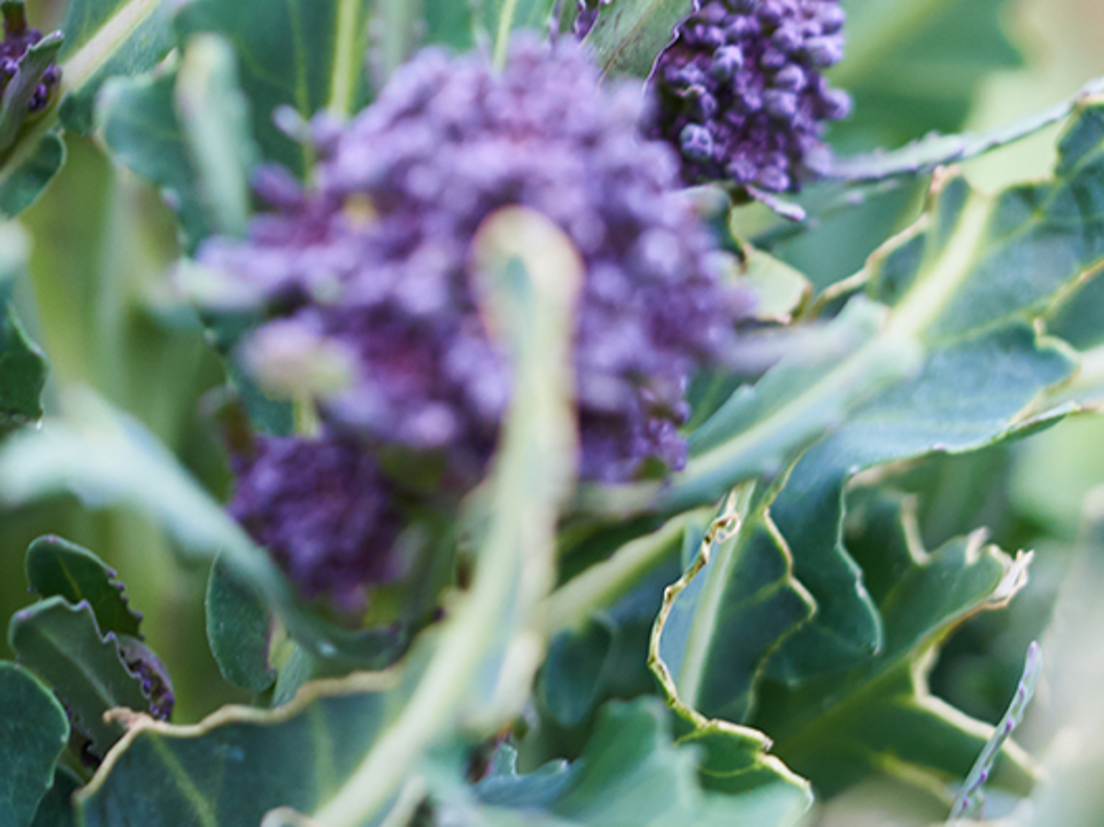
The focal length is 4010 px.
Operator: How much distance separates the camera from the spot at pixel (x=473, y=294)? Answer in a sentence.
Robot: The camera is 25.7 centimeters from the spot at pixel (x=473, y=294).
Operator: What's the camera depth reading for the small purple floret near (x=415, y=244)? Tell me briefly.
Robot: About 25.8 centimeters from the camera.
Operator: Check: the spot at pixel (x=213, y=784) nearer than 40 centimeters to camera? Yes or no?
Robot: Yes
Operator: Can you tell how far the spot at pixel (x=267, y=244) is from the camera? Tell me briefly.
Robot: About 26.3 centimeters.
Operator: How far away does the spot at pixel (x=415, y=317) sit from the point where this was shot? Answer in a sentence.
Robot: I'd say 25.6 centimeters.
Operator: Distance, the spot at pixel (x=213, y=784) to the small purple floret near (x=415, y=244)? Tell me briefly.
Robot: Approximately 5.0 centimeters.
